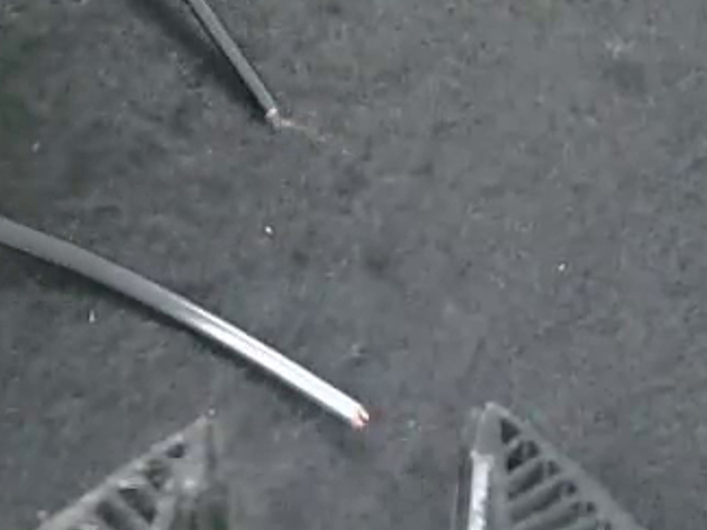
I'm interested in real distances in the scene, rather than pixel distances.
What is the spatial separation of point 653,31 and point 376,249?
78 millimetres

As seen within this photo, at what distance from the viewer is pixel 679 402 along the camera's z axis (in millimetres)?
190

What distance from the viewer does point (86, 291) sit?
0.592 ft

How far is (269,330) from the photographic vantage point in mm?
183

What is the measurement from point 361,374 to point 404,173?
4.2cm

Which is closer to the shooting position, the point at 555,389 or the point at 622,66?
the point at 555,389

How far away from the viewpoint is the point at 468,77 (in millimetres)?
207

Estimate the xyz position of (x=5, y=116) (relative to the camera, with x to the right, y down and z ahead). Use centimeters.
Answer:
(-6.7, -2.8, 18.9)

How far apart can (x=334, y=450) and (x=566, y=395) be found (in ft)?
0.15

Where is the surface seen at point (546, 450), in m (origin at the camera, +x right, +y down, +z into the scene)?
(0.024, 0.023, 0.124)

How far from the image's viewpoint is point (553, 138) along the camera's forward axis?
20.5cm

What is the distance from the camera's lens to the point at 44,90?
7.56 inches

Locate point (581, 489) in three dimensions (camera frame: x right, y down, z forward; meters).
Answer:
(0.026, 0.026, 0.115)

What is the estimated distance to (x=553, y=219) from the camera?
0.20m

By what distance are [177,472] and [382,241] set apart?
86 millimetres

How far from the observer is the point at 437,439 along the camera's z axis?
0.594ft

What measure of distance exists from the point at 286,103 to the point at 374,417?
0.07 meters

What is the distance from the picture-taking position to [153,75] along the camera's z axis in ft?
0.65

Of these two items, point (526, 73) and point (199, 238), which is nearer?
point (199, 238)

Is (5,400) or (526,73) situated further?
(526,73)

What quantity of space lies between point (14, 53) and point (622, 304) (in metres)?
0.13

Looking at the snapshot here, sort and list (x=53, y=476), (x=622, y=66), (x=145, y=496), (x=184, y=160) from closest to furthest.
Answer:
(x=145, y=496) < (x=53, y=476) < (x=184, y=160) < (x=622, y=66)

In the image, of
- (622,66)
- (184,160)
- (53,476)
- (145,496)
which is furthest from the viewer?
(622,66)
